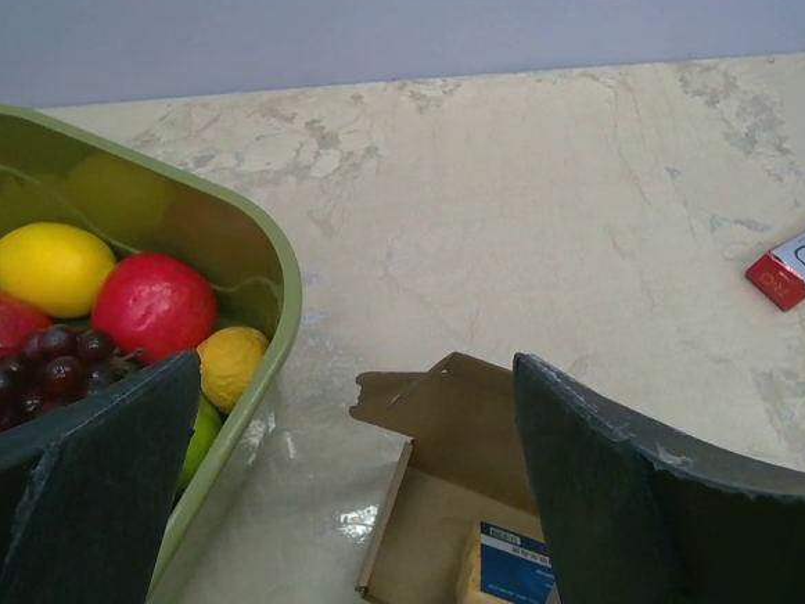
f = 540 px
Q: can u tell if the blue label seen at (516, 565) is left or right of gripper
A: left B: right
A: B
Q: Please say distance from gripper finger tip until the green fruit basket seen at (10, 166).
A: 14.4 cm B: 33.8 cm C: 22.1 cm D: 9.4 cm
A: B
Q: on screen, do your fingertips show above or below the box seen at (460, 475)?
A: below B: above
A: B
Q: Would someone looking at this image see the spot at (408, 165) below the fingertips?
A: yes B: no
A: B
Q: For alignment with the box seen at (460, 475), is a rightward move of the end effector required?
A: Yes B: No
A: A
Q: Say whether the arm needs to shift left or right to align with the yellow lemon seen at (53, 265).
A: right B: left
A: B
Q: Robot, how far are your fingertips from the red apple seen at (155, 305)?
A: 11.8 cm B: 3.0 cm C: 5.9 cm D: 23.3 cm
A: D
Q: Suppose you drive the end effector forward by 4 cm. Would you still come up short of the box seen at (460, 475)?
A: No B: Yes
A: B
